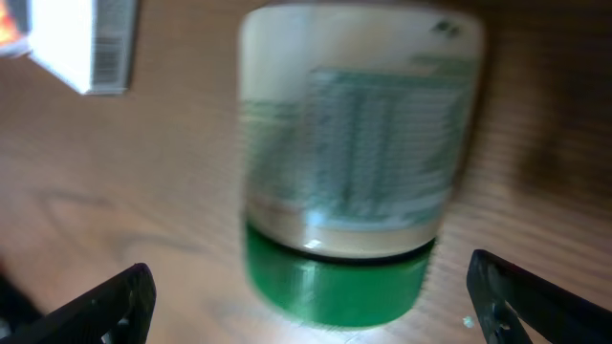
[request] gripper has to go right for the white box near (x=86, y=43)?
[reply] No
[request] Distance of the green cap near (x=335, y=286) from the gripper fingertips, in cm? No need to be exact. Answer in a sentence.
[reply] The distance separating the green cap near (x=335, y=286) from the fingertips is 1 centimetre.
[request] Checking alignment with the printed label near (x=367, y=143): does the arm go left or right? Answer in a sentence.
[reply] To bring the tool in line with the printed label near (x=367, y=143), nudge it right.
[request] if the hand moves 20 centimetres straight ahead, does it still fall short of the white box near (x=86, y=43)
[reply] No
